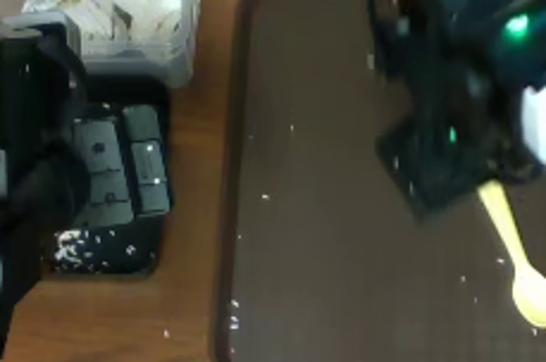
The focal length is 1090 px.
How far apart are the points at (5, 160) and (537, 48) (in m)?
0.273
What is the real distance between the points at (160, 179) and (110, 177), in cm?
3.3
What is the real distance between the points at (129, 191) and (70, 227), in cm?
4.2
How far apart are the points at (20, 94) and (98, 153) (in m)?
0.108
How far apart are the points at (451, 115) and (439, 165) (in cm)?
4.9
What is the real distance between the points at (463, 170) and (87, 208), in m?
0.255
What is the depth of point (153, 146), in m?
0.659
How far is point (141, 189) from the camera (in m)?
0.667
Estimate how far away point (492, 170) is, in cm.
74.3
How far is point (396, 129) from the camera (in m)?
0.746
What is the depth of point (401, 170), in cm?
76.1
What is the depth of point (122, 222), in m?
0.653
